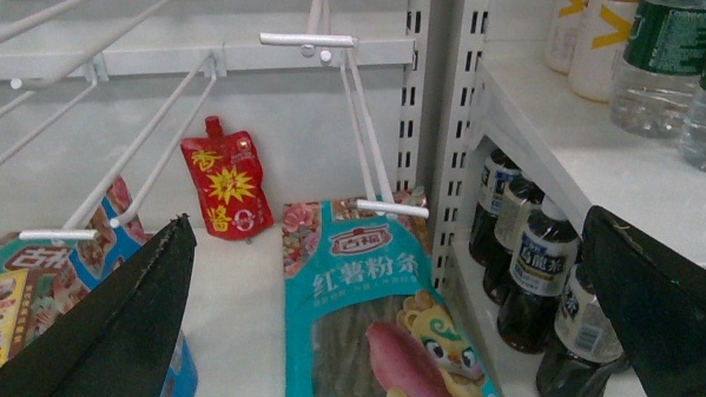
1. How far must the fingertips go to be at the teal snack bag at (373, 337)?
Around 40.9cm, I'd say.
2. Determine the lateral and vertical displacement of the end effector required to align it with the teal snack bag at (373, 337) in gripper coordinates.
Shift 2.3cm to the right and 34.0cm down.
